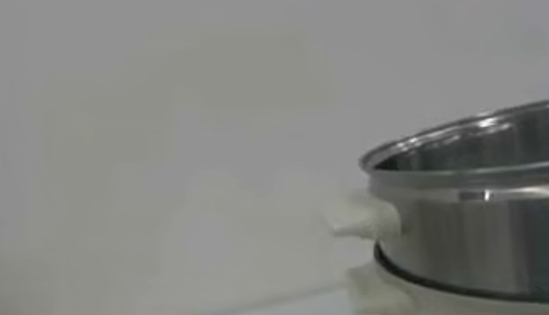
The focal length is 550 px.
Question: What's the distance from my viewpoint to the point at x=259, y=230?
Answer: 0.719 m.

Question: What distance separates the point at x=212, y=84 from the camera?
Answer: About 0.697 m from the camera.

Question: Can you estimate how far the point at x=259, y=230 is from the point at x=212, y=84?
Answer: It's about 0.197 m.

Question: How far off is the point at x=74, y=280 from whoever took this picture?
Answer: Looks like 0.691 m.

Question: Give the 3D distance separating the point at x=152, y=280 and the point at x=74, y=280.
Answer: Estimated: 0.105 m.

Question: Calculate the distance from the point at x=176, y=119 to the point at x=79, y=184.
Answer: Straight line: 0.150 m.

